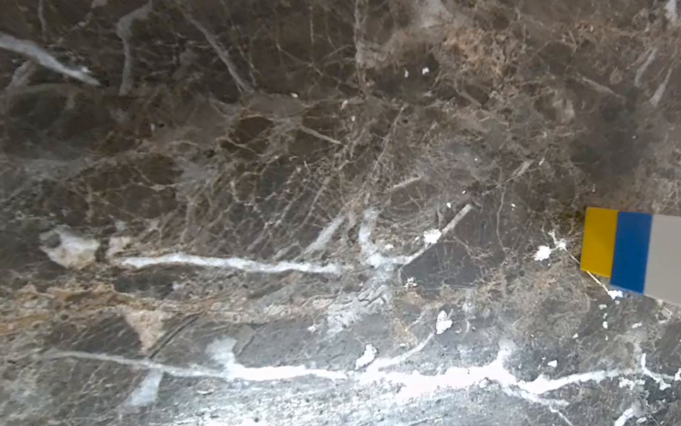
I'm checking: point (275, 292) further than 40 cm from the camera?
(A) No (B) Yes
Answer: A
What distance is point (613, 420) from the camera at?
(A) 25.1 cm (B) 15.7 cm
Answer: A
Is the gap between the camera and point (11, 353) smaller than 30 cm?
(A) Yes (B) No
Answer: A
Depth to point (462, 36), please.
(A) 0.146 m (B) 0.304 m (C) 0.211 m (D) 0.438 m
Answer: C
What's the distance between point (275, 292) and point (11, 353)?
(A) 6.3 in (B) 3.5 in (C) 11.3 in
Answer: B
